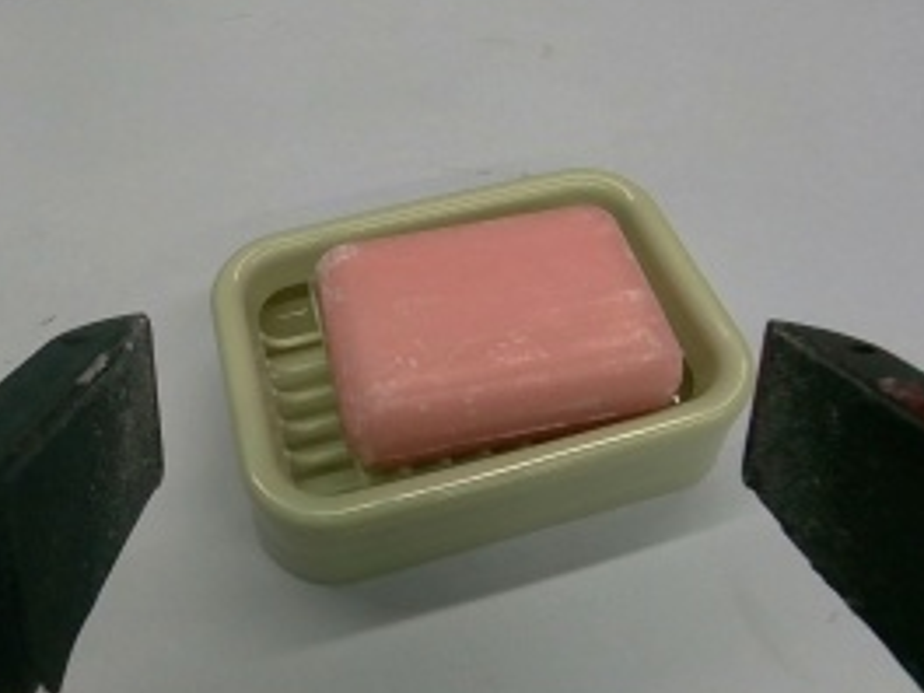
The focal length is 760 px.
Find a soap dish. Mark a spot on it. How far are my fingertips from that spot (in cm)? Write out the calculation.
Where the fingertips would meet: at (443, 366), depth: about 11.4 cm
Soap dish: at (355, 523), depth: about 16.0 cm
Forward = object depth - fingertip depth = 16.0 - 11.4 = 4.6 cm
Right of the fingertips: about -1.4 cm
Down from the fingertips: about 3.6 cm
Distance = sqrt(forward^2 + right^2 + down^2) = sqrt(4.6^2 + (-1.4)^2 + 3.6^2) = 6.0 cm
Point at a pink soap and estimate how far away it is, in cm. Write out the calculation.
Location: (495, 320)
Opposite edges: (333, 363), (656, 299)
Size in pixels = sqrt((656 - 333)^2 + (363 - 299)^2) = 329 px
Physical size: about 7.5 cm
Distance = focal length * physical size / size in pixels = 760 * 7.5 / 329 = 17.3 cm
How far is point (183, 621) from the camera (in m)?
0.178
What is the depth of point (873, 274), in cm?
23.0
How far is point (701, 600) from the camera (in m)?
0.177
